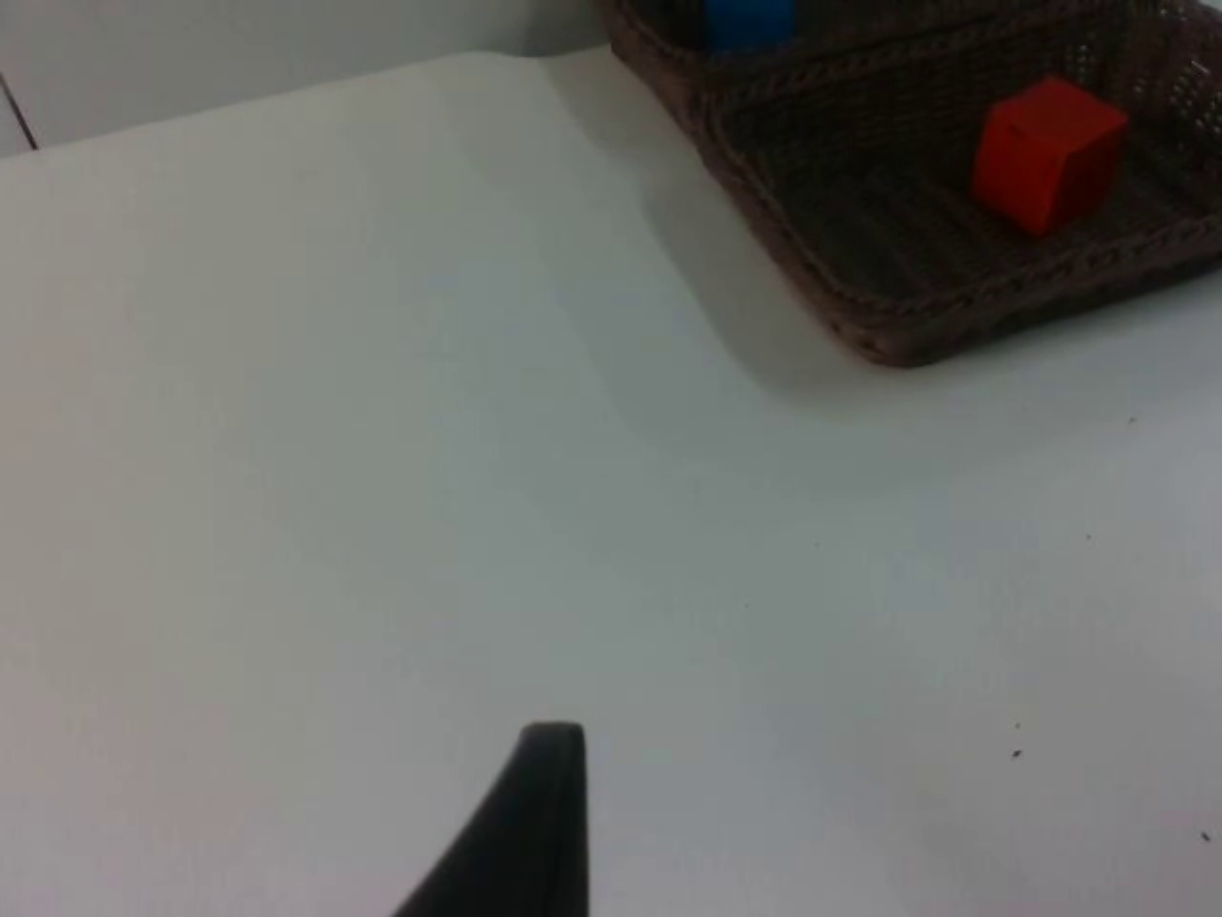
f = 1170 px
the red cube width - 0.07 m
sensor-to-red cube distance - 0.56 m
